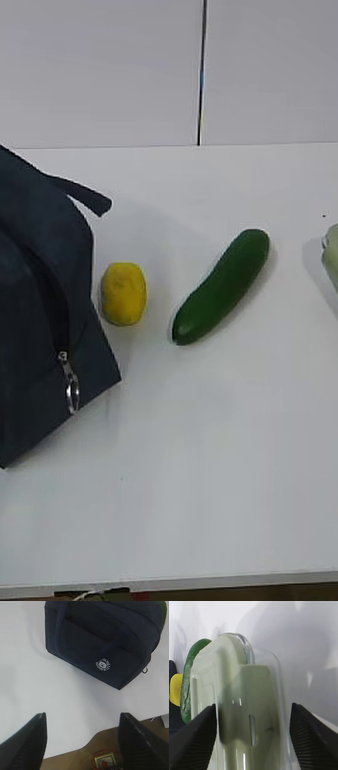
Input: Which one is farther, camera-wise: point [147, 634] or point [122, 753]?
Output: point [147, 634]
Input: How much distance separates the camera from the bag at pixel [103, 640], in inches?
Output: 13.3
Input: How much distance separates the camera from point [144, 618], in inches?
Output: 12.0
